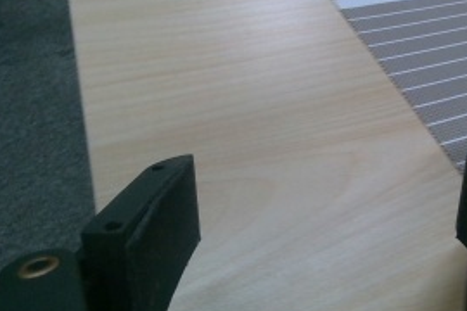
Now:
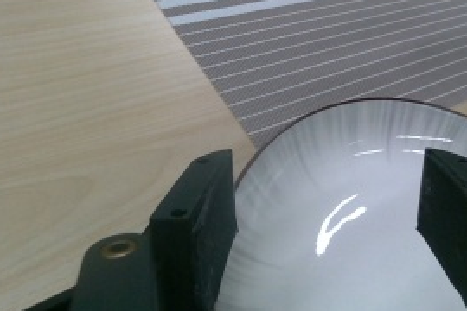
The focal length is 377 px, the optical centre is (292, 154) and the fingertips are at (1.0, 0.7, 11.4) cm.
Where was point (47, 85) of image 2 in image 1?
[217, 68]
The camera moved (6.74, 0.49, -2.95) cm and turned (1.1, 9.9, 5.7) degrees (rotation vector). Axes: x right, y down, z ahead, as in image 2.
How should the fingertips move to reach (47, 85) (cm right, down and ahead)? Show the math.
In image 1: (217, 68)
Lens distortion: small
Without the rotation = (217, 68) rotated by (-1.1, -9.9, -5.7) degrees = (138, 83)
Shift in x = 138 - 47 = 91 px
Pixels from centre = 138 - 292 = -154 px
Depth = (focal length * move right - pixels from centre * move ahead) / shift = (377 * 6.74 - (-154) * (-2.95)) / 91 = (2540.98 - 454.3) / 91 = 2086.68 / 91 = 22.9 cm
Right of the camera: about -15.0 cm
Down from the camera: about -4.2 cm
From the fingertips = (right, down, depth) - fingertips = (-15.0, -4.2, 22.9) - (1.0, 0.7, 11.4) = (-16.0, -4.9, 11.5) cm
Would the fingertips close on that exact spot? no
